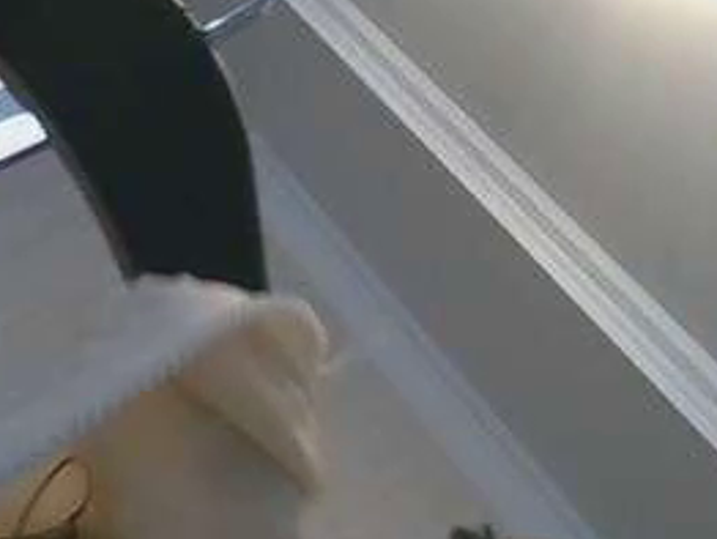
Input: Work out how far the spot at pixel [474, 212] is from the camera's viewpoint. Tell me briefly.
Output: Approximately 3.40 metres.
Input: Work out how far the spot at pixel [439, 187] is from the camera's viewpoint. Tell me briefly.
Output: Approximately 3.52 metres.
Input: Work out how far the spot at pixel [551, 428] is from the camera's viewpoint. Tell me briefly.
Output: Approximately 3.65 metres.
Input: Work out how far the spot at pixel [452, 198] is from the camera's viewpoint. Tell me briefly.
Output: Approximately 3.48 metres.
